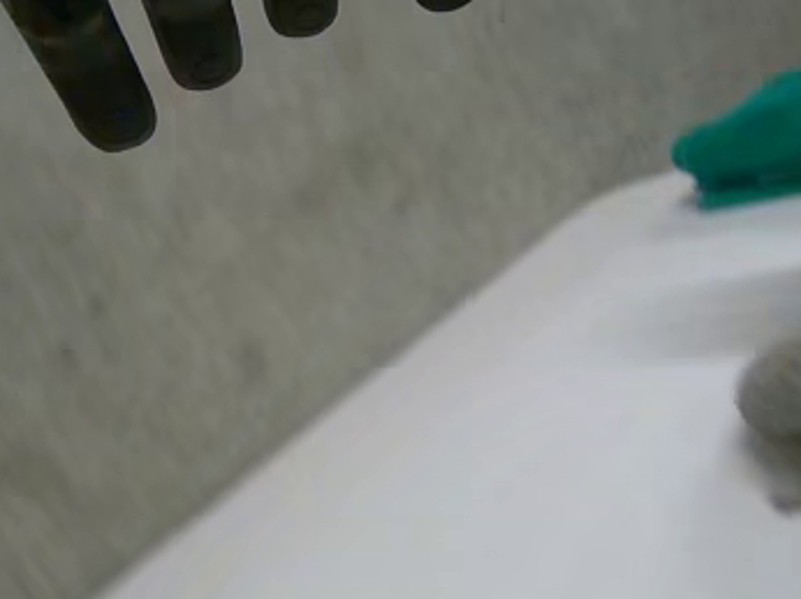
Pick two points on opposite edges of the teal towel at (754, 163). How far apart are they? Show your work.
Physical span ≈ 6.9 cm
Edges: (742, 105), (763, 200)
Span in pixels = √((763 - 742)² + (200 - 105)²) = 97 px
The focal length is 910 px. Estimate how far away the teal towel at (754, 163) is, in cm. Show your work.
Distance from the camera = focal length × physical span / span in pixels = 910 × 6.9 / 97 = 64.7 cm
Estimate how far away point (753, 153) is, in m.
0.643
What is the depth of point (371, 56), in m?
0.813
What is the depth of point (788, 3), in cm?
128.8
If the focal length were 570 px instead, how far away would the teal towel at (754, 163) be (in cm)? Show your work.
Distance from the camera = focal length × physical span / span in pixels = 570 × 6.9 / 97 = 40.5 cm
